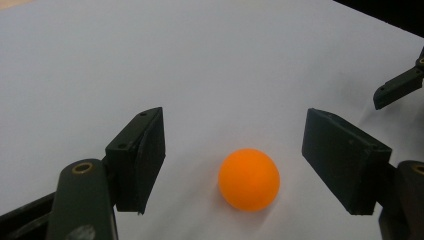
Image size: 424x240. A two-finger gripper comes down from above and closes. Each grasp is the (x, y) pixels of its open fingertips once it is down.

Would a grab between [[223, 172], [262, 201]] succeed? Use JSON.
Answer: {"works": false, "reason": "too_narrow"}

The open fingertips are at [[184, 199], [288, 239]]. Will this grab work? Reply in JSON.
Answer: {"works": false, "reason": "slips"}

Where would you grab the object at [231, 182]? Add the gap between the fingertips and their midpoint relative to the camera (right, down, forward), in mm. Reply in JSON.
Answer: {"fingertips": [[208, 159], [280, 217]], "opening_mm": 62, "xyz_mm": [21, 47, 152]}

